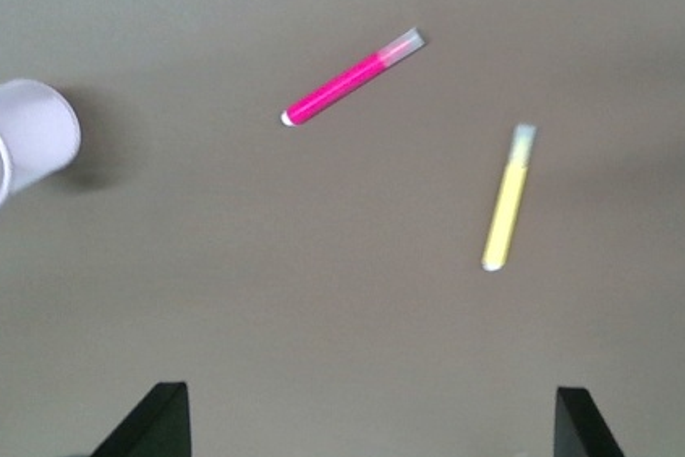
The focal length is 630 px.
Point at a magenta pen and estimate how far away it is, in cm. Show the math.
Position in the image: (342, 85)
Edges: (282, 122), (419, 35)
Size in the image = √((419 - 282)² + (122 - 35)²) = 162 px
Actual size ≈ 13.6 cm
Distance = focal length × actual size / size in the image = 630 × 13.6 / 162 = 52.9 cm
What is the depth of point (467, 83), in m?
0.516
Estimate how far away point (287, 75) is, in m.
0.523
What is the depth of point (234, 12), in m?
0.509
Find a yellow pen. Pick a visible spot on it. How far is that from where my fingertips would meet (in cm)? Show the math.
Where the fingertips would meet: pixel (379, 401), depth ≈ 16.4 cm
Yellow pen: pixel (507, 201), depth ≈ 53.9 cm
Forward = object depth - fingertip depth = 53.9 - 16.4 = 37.5 cm
Right of the fingertips ≈ 8.6 cm
Down from the fingertips ≈ -3.5 cm
Distance = √(forward² + right² + down²) = √(37.5² + 8.6² + (-3.5)²) = 38.6 cm
